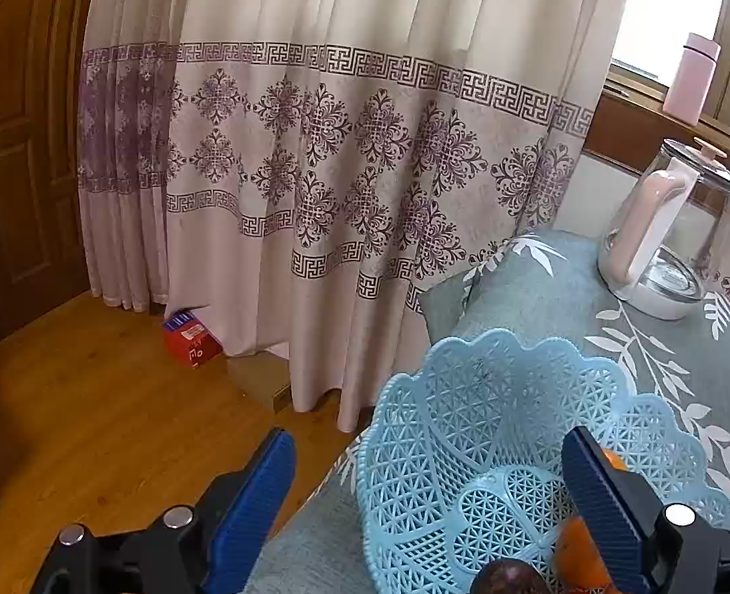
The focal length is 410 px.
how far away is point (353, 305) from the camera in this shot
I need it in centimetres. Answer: 88.1
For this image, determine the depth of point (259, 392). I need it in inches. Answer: 43.2
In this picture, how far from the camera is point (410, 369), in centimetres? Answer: 86.8
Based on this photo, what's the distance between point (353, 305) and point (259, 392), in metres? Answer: 0.423
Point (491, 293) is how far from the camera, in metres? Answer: 0.353
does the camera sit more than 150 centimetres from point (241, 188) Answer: No.
